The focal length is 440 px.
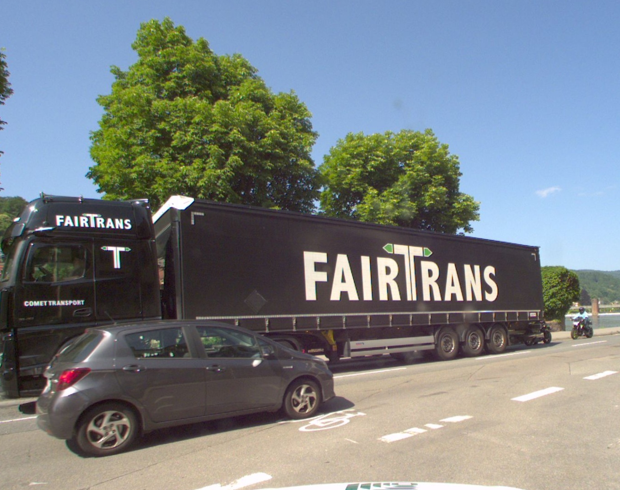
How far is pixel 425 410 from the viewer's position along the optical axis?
6382mm

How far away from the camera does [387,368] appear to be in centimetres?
1169

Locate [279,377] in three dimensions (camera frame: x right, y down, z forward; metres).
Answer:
(-0.42, 1.85, 6.23)

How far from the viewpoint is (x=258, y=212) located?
10.8 m

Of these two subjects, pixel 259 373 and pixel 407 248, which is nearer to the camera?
pixel 259 373

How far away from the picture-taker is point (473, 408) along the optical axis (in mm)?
6289

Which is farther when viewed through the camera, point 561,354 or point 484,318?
point 484,318

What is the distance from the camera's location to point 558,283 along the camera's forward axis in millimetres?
25995

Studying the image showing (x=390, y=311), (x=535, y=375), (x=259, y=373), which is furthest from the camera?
(x=390, y=311)

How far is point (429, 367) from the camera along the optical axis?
37.1ft

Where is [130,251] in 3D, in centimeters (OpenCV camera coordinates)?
(-342, 18, 935)

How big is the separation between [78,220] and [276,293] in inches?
159

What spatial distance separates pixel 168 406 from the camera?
5.55 meters

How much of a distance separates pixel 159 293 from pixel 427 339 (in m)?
7.59

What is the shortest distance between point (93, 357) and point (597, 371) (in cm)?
990

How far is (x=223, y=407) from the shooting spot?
5.77 metres

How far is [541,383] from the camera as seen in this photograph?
7.92 metres

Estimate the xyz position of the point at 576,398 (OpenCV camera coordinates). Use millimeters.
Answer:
(4412, 2465, 6529)

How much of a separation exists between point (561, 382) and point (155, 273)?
27.7 feet

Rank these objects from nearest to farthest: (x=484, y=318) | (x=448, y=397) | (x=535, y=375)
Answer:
(x=448, y=397)
(x=535, y=375)
(x=484, y=318)

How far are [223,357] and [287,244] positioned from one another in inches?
208

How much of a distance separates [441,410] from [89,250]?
7010 millimetres
